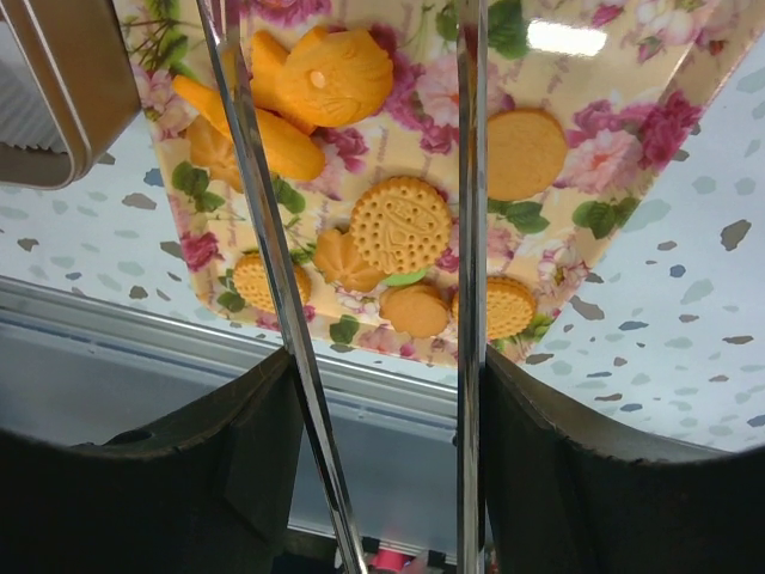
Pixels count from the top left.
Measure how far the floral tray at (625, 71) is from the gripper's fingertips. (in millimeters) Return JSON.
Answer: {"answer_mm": 134}
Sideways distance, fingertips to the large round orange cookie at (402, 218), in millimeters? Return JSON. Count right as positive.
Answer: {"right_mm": 6}
